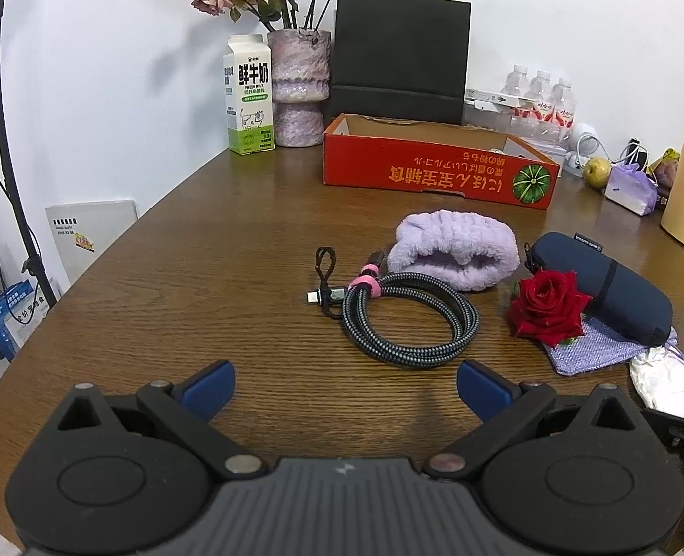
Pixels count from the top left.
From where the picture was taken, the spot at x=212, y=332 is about 22 cm away.
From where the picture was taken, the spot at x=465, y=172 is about 42 cm away.
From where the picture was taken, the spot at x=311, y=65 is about 55 cm away.
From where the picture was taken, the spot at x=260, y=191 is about 44 cm away.
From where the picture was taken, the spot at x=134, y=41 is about 59 cm away.
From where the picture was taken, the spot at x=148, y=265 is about 28 cm away.
